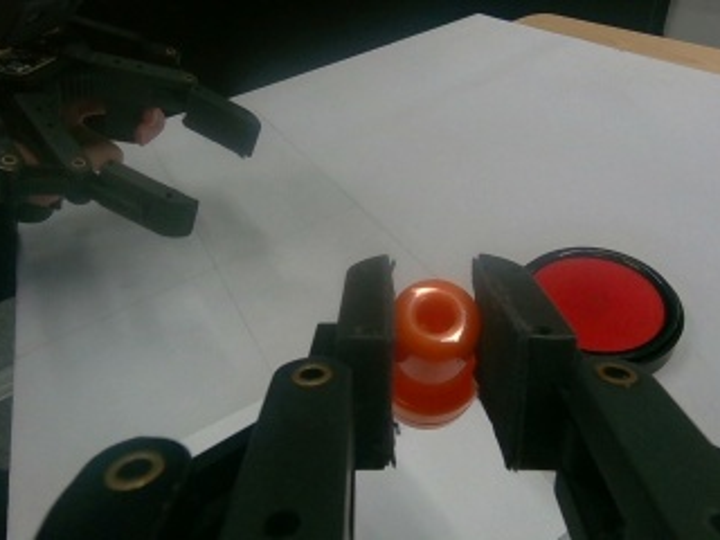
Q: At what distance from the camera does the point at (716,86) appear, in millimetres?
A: 339 millimeters
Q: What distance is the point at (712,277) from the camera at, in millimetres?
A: 209 millimeters
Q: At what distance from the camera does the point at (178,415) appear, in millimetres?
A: 209 millimeters
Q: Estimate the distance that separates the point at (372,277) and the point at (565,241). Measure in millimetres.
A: 182 millimeters
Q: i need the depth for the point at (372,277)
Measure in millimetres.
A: 95 millimeters
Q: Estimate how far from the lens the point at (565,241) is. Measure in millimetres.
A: 245 millimeters
